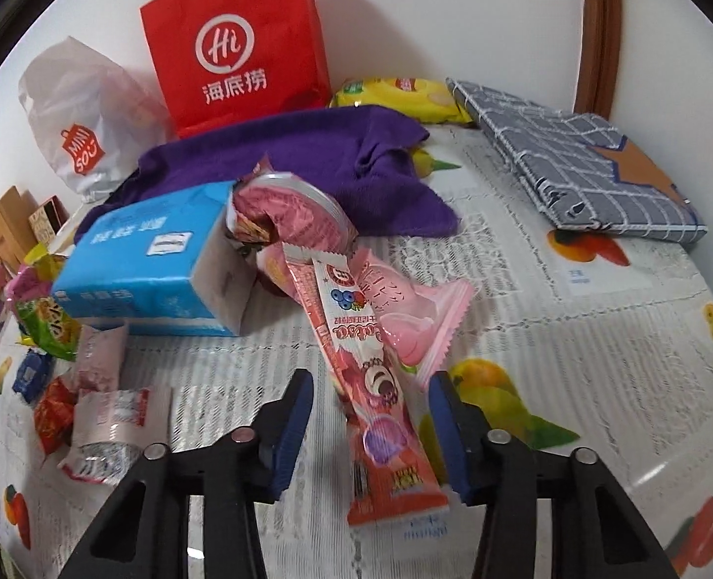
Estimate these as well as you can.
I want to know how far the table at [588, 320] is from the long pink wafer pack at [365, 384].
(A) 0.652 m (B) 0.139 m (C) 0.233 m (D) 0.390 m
(B)
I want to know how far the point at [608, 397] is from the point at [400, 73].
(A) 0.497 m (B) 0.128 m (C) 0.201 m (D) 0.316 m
(A)
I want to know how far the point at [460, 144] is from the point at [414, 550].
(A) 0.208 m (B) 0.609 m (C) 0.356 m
(C)
